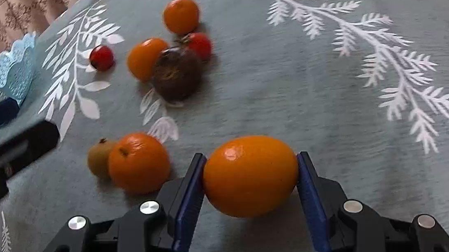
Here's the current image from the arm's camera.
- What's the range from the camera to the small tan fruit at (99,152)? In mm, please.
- I'd say 148 millimetres.
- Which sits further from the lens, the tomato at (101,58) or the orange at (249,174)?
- The tomato lies farther out.
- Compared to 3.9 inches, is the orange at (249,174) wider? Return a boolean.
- false
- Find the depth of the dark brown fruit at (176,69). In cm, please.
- Maybe 18.5 centimetres.
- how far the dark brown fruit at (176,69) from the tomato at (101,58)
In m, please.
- Close to 0.121 metres.
